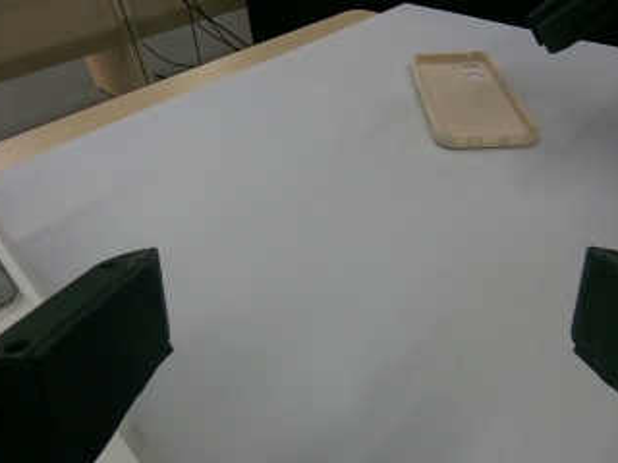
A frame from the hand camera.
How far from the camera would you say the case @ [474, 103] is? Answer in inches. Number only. 14.8
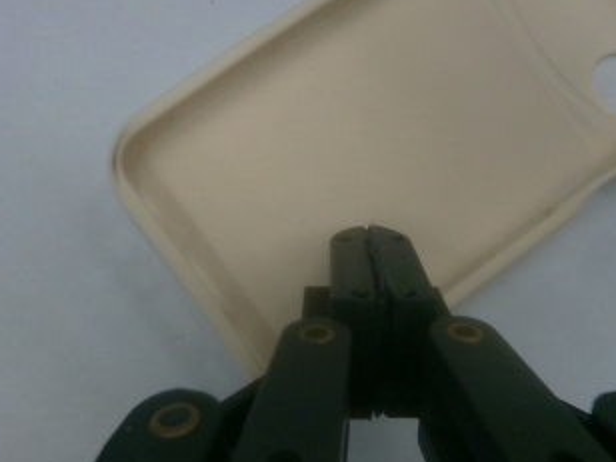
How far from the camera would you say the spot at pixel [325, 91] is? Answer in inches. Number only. 4.7
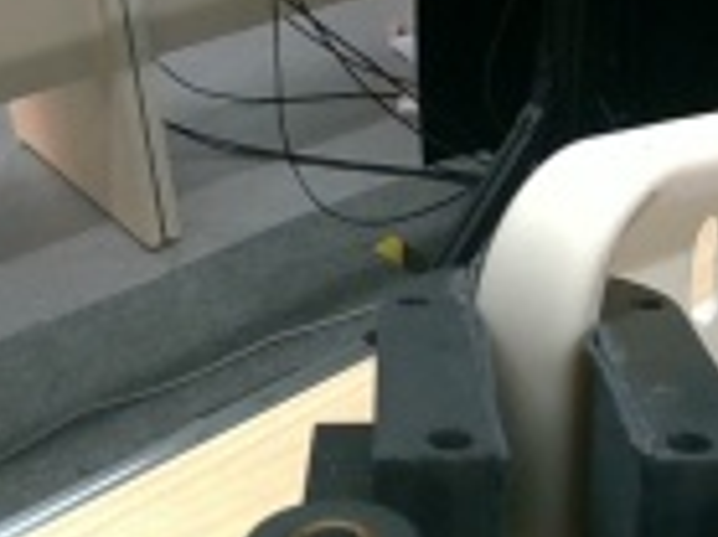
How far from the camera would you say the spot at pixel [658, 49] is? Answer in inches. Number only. 59.6
